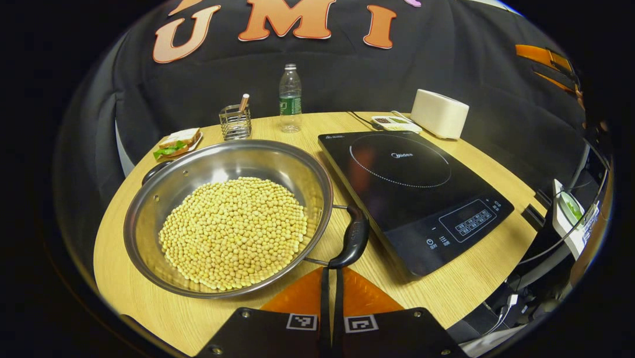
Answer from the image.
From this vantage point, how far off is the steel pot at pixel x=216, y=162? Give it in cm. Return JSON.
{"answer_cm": 30.3}
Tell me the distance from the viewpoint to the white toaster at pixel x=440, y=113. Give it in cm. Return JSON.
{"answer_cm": 47.4}
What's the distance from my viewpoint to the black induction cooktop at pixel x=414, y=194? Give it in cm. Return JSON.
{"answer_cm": 23.1}
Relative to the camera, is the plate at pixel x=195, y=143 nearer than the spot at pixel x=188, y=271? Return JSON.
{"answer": false}
